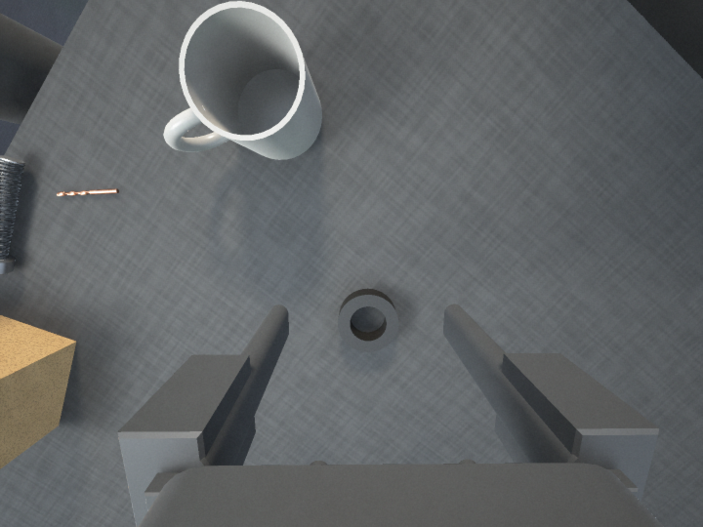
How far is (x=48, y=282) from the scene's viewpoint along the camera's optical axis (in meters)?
0.288

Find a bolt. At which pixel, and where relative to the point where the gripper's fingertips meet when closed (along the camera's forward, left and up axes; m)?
[9,207], offset (0.082, 0.298, 0.081)

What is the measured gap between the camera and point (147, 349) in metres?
0.300

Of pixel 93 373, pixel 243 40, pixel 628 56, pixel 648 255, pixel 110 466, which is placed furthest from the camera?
pixel 110 466

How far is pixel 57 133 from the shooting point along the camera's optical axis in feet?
0.860

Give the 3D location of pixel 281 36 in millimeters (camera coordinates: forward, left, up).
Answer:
(184, 42, 135)

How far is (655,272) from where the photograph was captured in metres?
0.274

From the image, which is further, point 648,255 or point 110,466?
point 110,466

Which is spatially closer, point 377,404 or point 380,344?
point 380,344

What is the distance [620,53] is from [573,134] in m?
0.066

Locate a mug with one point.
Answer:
(245, 84)

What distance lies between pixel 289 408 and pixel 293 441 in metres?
0.038

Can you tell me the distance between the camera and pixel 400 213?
0.269 meters

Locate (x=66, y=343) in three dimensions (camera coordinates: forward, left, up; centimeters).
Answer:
(29.2, 26.9, -7.5)

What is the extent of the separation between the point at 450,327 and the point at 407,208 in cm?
13.1

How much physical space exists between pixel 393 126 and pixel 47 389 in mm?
391

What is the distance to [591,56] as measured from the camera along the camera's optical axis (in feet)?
0.795

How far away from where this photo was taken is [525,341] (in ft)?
0.950

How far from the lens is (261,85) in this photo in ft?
0.813
